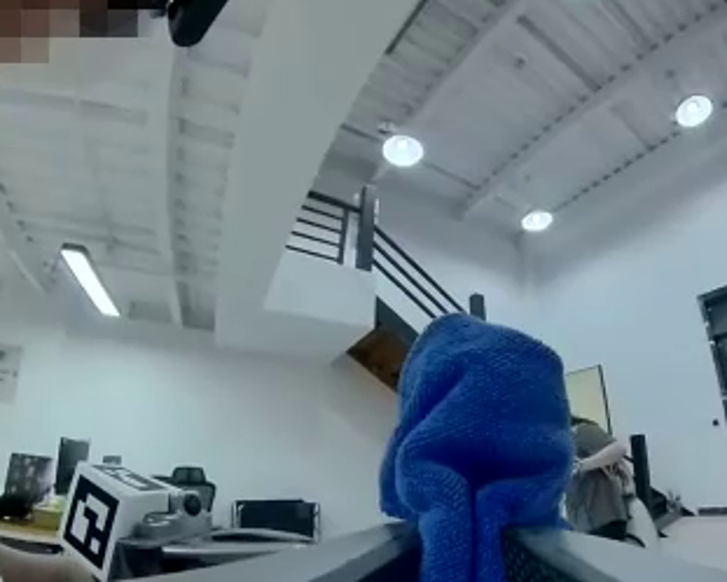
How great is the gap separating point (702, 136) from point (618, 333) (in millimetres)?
3611

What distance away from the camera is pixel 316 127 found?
4.976ft

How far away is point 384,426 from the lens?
4533mm

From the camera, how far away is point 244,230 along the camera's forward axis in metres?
2.19

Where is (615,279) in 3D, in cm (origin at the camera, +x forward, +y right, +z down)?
(499.0, 417.9, -34.3)

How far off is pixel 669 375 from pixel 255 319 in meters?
5.44

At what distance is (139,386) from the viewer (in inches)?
147.87

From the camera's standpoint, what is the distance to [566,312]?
5761 millimetres

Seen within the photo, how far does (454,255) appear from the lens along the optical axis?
621.4 centimetres

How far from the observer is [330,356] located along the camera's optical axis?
438.2 cm

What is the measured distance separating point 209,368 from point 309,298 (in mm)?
1711

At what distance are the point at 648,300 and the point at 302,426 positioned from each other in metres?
5.40

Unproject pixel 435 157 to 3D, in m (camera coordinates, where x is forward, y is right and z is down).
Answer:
(5.861, 1.133, -2.274)

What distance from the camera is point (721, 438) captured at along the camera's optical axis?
2802 mm

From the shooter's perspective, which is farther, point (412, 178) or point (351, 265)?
point (412, 178)

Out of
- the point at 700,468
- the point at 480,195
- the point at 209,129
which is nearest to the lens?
the point at 209,129

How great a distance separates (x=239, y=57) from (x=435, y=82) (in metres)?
3.85

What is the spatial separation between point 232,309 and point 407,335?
71.97 inches

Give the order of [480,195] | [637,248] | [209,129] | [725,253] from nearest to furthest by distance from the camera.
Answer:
1. [209,129]
2. [725,253]
3. [637,248]
4. [480,195]

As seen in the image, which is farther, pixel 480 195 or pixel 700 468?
pixel 480 195

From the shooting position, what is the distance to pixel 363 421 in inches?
175.85

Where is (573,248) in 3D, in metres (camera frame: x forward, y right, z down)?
(5.974, 3.916, -0.934)

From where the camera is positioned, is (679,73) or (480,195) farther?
(480,195)
